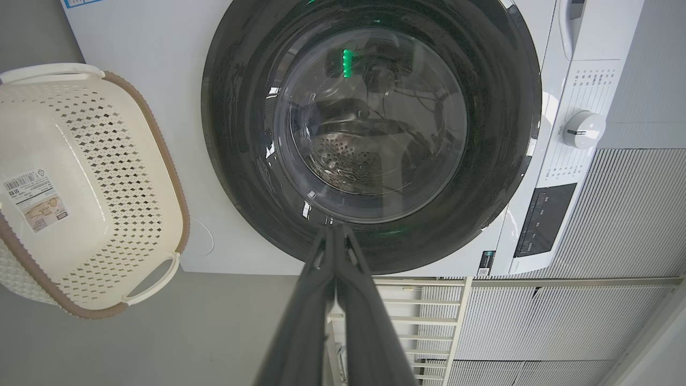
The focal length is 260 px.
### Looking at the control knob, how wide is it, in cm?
4.8

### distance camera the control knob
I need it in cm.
32.7

